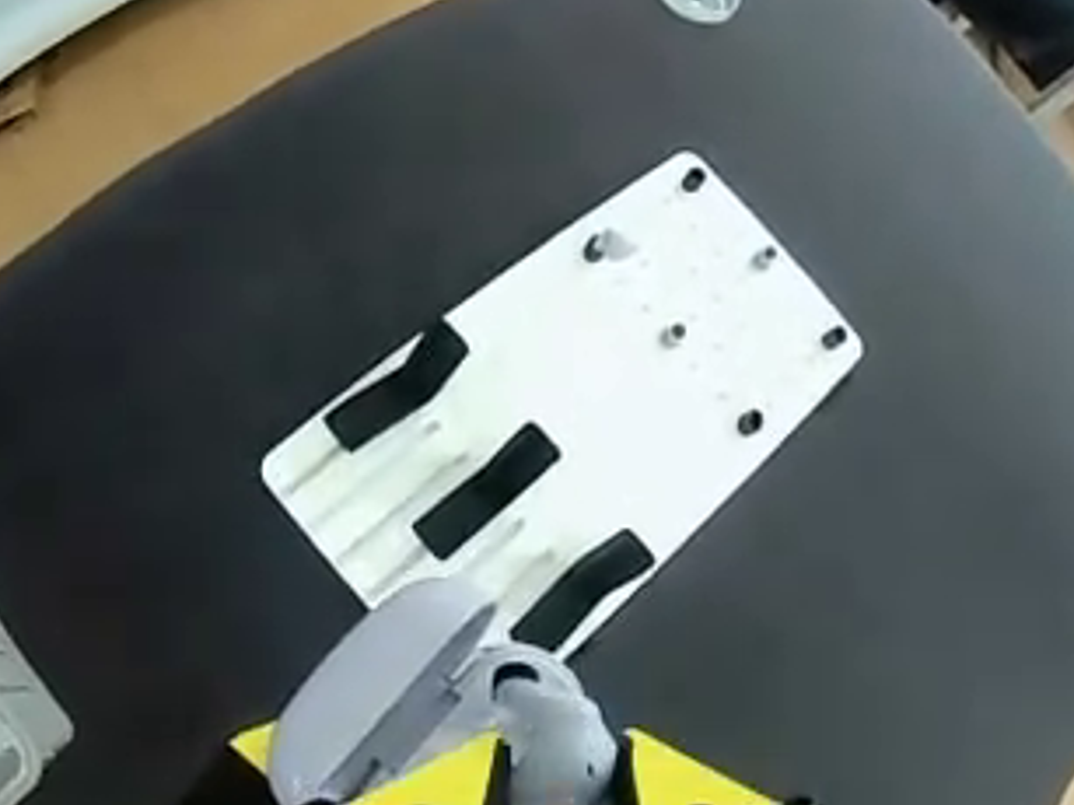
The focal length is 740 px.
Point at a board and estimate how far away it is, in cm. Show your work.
Location: (631, 362)
Endpoints: (468, 299), (676, 549)
Size in the image = sqrt((676 - 468)^2 + (549 - 299)^2) = 325 px
Real size: about 15.9 cm
Depth = focal length * real size / size in the image = 740 * 15.9 / 325 = 36.2 cm
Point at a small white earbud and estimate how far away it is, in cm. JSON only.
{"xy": [554, 701], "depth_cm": 11.4}
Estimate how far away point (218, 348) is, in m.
0.326
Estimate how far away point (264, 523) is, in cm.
31.7
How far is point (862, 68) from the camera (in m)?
0.478
